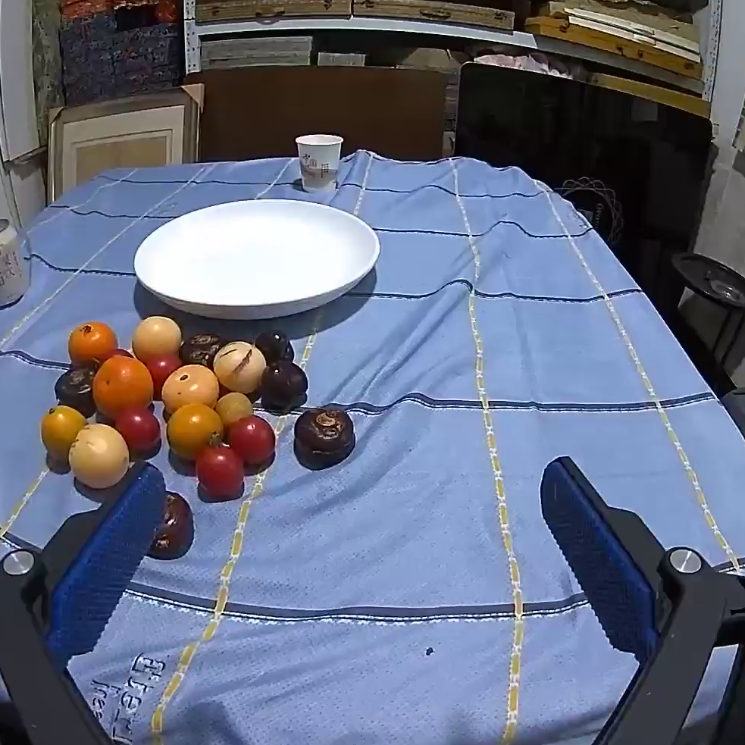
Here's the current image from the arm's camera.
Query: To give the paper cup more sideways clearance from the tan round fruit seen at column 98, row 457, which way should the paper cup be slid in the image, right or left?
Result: Right
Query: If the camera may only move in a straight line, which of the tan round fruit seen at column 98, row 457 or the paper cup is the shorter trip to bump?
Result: The tan round fruit
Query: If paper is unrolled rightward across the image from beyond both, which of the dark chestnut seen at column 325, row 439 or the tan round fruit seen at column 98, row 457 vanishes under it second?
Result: The dark chestnut
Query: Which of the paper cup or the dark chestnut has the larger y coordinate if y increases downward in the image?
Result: The dark chestnut
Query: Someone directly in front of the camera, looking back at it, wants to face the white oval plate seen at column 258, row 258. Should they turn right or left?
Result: Right
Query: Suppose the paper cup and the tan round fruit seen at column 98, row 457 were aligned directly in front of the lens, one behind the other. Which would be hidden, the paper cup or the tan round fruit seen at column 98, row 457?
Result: The paper cup
